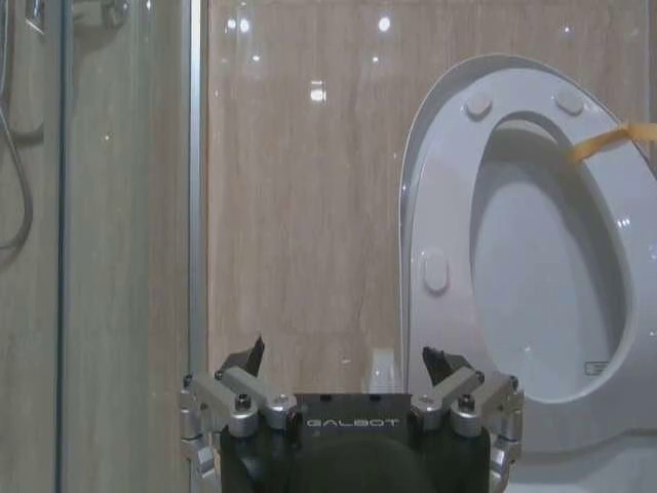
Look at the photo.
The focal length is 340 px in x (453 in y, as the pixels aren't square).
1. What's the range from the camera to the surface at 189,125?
roughly 73.3 cm
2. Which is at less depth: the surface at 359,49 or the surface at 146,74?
the surface at 146,74
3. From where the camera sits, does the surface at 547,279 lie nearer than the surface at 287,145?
yep
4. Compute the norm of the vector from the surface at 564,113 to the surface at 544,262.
roughly 16.3 cm
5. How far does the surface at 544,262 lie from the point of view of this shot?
roughly 49.2 cm
